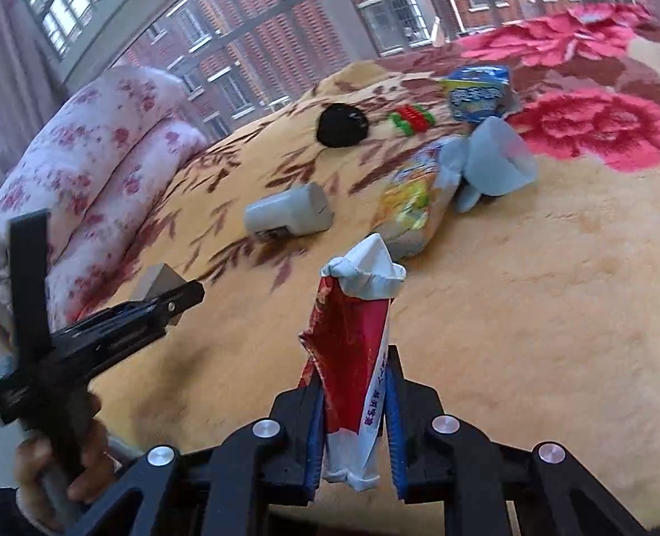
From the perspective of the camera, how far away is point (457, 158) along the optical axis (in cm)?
26.0

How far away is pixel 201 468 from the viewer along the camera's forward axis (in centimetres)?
6.8

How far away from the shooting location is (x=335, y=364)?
99 mm

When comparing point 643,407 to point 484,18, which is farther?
point 484,18

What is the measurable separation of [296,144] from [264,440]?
502 millimetres

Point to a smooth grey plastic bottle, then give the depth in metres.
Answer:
(292,217), 0.324 metres

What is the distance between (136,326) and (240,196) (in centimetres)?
32.3

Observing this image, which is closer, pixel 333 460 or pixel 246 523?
pixel 246 523

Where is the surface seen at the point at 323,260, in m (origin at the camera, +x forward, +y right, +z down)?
(0.295, -0.006, -0.006)

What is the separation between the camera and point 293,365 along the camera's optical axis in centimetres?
21.1

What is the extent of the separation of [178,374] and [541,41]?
2.271 ft

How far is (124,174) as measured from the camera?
613 mm

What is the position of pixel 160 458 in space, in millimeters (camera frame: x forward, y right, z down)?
(63, -39, 42)

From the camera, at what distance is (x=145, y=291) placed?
0.24 m

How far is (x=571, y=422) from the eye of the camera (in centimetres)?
11.1

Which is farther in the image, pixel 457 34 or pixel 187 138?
pixel 187 138

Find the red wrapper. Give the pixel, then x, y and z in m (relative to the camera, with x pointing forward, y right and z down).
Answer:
(354, 332), at (0.103, 0.007, 0.019)

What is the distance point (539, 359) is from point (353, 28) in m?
0.67

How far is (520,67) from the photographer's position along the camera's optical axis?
39.1 centimetres
